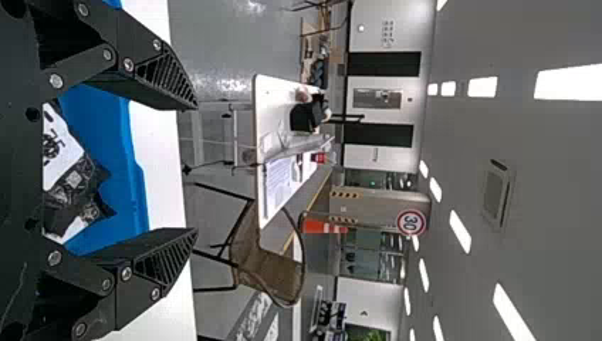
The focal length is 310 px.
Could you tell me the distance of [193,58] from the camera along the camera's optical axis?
199.1cm

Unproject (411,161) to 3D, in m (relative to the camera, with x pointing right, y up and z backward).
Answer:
(3.548, 0.263, -9.934)

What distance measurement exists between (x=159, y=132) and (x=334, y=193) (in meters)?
8.283

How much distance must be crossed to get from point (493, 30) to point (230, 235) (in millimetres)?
5020

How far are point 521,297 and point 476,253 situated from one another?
1.389m

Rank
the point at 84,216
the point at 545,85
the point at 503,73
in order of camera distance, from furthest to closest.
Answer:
1. the point at 503,73
2. the point at 545,85
3. the point at 84,216

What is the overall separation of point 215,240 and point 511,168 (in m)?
3.492

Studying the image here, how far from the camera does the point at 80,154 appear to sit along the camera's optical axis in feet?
1.035

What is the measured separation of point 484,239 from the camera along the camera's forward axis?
14.102 feet

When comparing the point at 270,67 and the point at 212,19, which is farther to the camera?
the point at 270,67

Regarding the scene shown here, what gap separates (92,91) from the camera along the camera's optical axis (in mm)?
347

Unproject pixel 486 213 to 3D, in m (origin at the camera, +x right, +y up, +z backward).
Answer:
(2.493, -0.600, -4.115)

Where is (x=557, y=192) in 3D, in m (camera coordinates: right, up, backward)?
(2.332, -0.211, -2.772)

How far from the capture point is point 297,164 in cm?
170.5

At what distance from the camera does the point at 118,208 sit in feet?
1.245

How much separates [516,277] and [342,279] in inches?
280.05

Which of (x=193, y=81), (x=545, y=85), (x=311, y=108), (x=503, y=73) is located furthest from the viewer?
(x=503, y=73)

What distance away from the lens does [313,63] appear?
520.0 centimetres

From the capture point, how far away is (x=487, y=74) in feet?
15.411

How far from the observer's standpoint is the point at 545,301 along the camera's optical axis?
279.6cm

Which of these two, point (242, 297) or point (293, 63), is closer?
point (242, 297)

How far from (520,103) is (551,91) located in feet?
2.733

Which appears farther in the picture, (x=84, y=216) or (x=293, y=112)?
(x=293, y=112)
